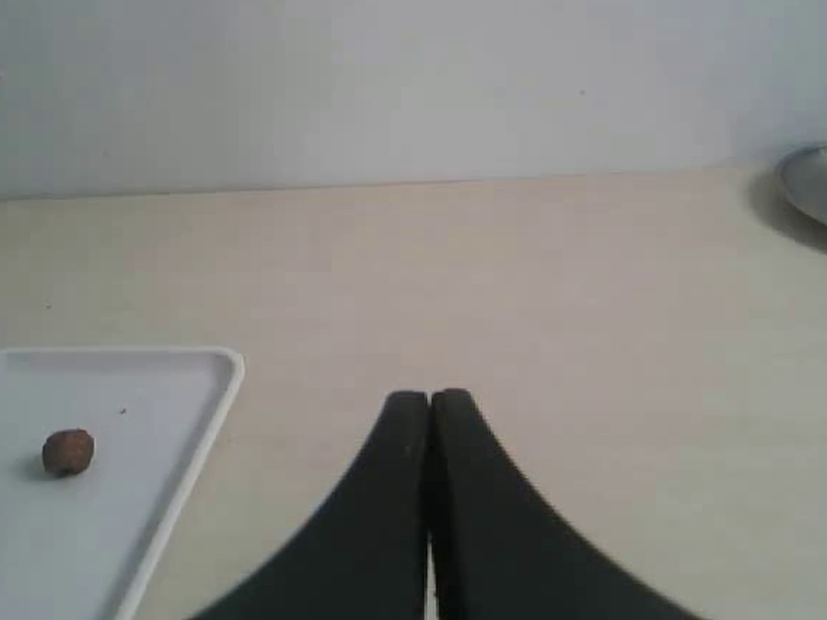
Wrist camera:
Query: From the tips of the fingers, how far is it to the white tray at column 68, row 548?
Result: 30.6 centimeters
